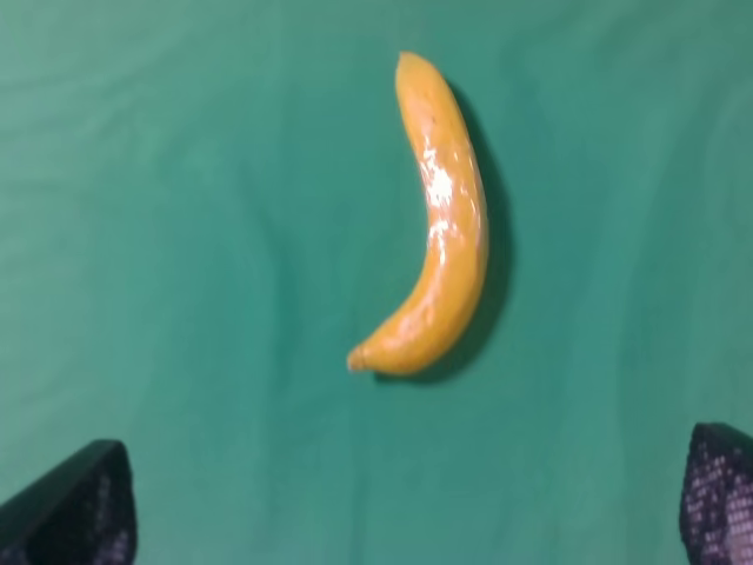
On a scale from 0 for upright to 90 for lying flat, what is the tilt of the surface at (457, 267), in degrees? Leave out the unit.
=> 86
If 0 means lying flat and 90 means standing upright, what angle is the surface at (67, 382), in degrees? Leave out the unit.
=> 0
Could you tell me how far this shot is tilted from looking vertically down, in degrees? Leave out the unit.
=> 16
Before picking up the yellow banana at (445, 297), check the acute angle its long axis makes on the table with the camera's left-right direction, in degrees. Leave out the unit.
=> 80
